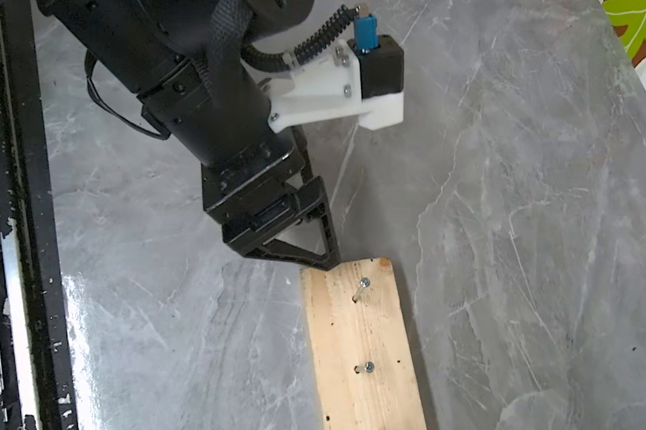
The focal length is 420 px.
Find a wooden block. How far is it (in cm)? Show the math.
Pixel: (357, 331)
Endpoints: (318, 394), (415, 378)
Span in pixels = sqrt((415 - 318)^2 + (394 - 378)^2) = 98 px
Real span: about 7.8 cm
Distance from the camera = focal length * real span / span in pixels = 420 * 7.8 / 98 = 33.4 cm
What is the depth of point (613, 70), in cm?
58.4
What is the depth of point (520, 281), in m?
0.438
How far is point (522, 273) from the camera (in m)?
0.442
